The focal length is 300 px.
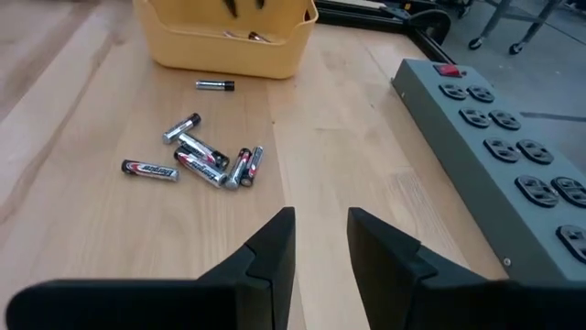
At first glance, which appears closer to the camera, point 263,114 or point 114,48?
point 263,114

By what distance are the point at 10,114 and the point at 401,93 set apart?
1.367 ft

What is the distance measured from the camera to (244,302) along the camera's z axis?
3.7cm

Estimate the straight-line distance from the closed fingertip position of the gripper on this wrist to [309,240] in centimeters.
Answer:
12.0

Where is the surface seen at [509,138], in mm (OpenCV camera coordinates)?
(220, -29, 301)

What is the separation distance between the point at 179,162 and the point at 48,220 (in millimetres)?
95

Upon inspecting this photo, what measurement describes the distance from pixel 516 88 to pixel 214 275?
128.48 inches

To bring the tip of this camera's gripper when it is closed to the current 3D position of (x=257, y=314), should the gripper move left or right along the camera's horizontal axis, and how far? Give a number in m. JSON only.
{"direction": "left", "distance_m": 0.016}

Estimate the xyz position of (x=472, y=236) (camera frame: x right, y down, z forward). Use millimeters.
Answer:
(153, 60, 255)

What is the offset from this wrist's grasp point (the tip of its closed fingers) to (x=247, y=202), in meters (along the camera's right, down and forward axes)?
(-0.049, 0.009, 0.129)

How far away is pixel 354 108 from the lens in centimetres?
36.2

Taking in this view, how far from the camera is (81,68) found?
31.7 centimetres

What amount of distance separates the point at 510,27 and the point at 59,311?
500.5 centimetres

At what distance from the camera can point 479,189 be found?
0.265m

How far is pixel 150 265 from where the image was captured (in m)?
0.189

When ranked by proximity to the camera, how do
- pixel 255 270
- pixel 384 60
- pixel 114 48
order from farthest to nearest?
pixel 384 60
pixel 114 48
pixel 255 270

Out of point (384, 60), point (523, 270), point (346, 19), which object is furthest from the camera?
point (346, 19)

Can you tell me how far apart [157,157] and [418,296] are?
0.796ft

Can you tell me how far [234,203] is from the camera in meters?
0.234

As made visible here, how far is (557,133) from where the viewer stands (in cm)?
214.8

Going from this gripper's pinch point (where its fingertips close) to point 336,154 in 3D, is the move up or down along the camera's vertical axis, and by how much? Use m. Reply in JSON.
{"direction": "up", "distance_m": 0.031}

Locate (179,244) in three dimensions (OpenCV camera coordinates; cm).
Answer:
(-7.9, 5.3, 20.3)

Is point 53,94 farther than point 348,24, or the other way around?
point 348,24

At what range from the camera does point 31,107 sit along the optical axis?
0.865ft

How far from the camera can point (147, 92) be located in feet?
1.016

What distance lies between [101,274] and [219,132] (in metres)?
0.153
